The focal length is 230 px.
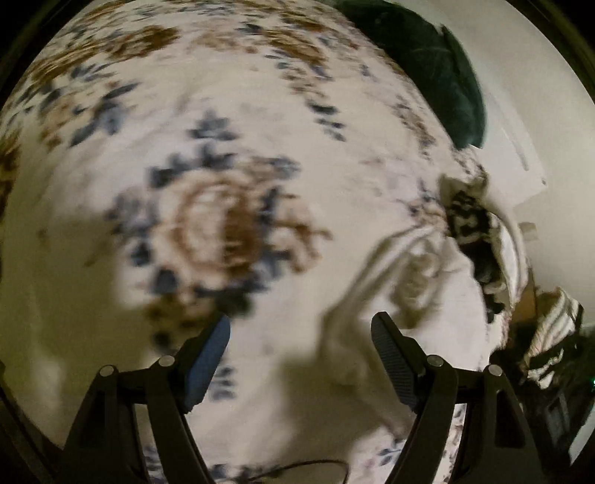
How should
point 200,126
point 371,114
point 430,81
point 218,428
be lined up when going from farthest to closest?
point 430,81
point 371,114
point 200,126
point 218,428

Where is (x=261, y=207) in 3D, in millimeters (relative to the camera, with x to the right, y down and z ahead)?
(-34, -41, 212)

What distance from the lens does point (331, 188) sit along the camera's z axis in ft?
0.867

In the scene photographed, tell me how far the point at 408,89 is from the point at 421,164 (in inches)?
18.88

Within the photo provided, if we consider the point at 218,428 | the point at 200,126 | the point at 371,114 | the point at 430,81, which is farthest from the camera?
the point at 430,81

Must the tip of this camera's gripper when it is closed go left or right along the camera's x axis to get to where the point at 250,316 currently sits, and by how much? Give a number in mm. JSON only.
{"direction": "left", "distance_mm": 40}

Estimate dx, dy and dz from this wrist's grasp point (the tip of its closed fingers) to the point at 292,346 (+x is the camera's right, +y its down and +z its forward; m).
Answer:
(-0.004, 0.051, 0.061)

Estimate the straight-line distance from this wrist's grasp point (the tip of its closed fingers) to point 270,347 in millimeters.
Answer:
74

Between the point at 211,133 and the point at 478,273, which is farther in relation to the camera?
the point at 478,273

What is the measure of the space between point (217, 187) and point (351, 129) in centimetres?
25.1

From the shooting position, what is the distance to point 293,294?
205 mm

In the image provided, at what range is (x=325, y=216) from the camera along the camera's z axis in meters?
0.249

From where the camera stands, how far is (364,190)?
0.293m

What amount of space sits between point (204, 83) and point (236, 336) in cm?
29.0

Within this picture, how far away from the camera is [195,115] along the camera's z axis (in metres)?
0.195

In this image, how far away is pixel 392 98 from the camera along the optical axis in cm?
47.4

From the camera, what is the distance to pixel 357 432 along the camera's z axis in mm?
197

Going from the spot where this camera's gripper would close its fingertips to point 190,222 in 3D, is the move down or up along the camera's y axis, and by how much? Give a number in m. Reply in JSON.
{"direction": "up", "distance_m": 0.058}

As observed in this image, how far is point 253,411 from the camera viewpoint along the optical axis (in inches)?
6.21

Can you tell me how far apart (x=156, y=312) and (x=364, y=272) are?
217 millimetres

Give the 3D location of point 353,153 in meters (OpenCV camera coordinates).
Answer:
(0.082, -0.143, 0.306)

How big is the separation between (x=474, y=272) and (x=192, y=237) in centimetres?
53.3

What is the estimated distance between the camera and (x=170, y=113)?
18.1 centimetres

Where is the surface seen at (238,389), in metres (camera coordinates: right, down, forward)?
(-0.049, 0.115, 0.159)

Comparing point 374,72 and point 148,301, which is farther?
point 374,72

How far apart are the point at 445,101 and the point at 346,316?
1.085m

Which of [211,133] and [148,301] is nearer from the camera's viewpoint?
[148,301]
